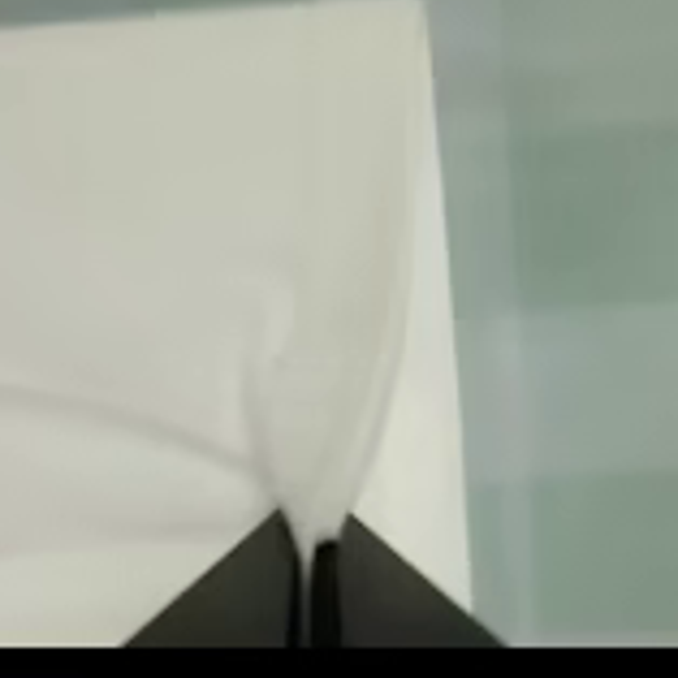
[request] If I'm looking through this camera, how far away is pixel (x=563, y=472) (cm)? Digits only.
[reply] 22.8
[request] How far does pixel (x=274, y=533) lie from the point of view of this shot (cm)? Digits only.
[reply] 17.6
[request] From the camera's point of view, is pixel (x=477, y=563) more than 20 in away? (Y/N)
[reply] N.
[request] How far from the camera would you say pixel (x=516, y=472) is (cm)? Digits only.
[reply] 22.9
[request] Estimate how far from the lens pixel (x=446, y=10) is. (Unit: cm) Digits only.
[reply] 21.7
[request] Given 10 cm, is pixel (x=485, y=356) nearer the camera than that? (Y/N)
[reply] N.
